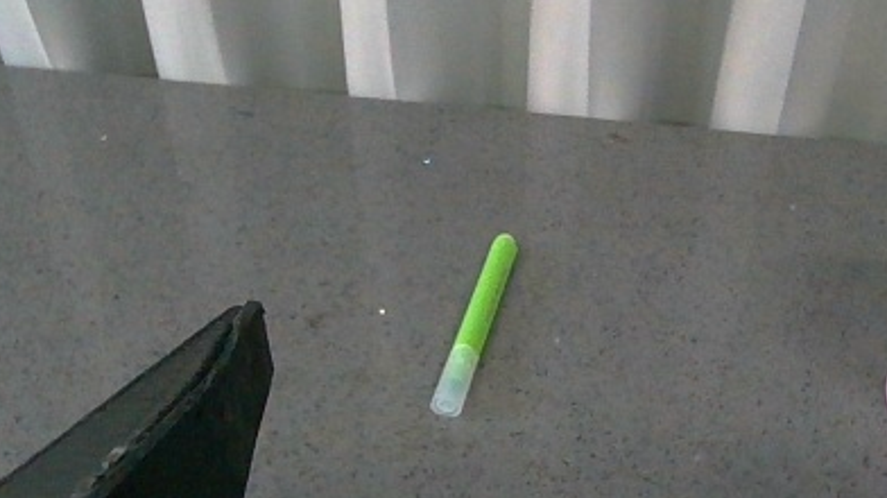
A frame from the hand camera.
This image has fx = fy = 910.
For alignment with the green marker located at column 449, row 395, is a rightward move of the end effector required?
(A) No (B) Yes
A
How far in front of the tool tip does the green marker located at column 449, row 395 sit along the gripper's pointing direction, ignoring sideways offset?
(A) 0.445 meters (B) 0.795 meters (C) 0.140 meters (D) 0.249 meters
D
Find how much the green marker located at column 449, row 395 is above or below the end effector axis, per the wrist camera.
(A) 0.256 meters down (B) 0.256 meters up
A
